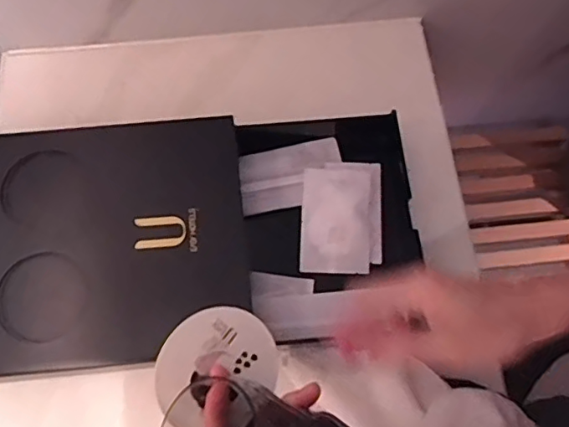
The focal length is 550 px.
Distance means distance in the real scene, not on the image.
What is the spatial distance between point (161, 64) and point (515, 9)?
0.44 metres

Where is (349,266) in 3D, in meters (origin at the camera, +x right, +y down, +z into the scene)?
(0.064, 0.053, 0.550)

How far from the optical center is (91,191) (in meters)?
0.50

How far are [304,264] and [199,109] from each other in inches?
9.64

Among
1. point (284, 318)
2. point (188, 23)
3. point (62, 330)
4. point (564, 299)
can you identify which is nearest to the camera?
point (564, 299)

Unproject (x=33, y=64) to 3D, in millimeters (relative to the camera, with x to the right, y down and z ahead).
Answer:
(-289, -171, 615)

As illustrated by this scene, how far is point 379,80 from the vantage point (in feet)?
2.17

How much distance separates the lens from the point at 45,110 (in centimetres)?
60.7

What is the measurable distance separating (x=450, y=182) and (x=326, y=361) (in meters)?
0.24

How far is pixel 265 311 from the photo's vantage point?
526 mm

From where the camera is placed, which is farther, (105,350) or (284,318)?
(284,318)

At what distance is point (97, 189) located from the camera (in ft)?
1.66

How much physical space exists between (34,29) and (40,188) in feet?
0.70

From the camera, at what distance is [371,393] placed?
49.6cm

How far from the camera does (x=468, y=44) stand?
74.4 cm

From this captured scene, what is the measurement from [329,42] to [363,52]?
4.2cm

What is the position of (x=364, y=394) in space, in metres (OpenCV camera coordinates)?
(0.071, 0.163, 0.496)

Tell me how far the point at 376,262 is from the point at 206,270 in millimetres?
170

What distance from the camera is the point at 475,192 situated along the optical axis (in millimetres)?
944

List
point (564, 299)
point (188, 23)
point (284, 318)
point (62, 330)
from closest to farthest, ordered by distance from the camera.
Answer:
point (564, 299) → point (62, 330) → point (284, 318) → point (188, 23)

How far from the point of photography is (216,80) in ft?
2.17

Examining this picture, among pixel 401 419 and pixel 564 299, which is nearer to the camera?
pixel 564 299

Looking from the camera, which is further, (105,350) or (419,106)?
(419,106)
